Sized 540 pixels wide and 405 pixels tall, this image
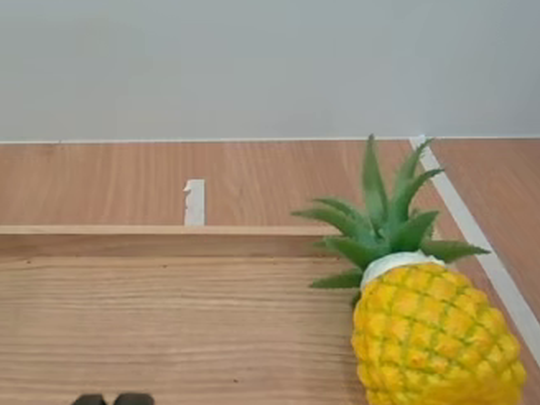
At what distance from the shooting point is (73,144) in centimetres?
47.2

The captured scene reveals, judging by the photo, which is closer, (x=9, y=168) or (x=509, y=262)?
(x=509, y=262)

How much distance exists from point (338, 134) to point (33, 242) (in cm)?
24.9

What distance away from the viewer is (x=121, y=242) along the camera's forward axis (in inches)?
13.26

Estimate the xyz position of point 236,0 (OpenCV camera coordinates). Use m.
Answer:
(-0.023, -0.132, 0.428)

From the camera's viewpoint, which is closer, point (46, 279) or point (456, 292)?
point (456, 292)

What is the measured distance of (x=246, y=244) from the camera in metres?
0.342

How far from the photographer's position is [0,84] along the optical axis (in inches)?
17.46

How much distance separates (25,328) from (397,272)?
6.75 inches

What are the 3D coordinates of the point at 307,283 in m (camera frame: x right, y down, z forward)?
(0.018, 0.042, 0.330)

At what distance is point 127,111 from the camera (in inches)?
18.30

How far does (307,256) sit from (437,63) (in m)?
0.197

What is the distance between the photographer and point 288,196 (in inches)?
16.57

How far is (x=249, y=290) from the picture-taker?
32.3 centimetres

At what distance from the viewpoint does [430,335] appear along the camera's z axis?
22.6cm

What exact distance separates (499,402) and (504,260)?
155 mm

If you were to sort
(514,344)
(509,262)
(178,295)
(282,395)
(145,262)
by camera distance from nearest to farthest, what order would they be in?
(514,344) < (282,395) < (178,295) < (145,262) < (509,262)

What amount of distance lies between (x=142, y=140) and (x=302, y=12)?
0.481 feet

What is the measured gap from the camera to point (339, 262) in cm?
34.6

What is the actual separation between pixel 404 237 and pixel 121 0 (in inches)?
9.98

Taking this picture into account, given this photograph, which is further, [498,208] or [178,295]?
[498,208]

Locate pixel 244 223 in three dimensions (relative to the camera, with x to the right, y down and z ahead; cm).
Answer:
(-1.6, 1.3, 39.2)

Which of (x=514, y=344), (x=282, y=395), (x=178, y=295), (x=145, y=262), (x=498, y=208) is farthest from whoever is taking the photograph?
(x=498, y=208)
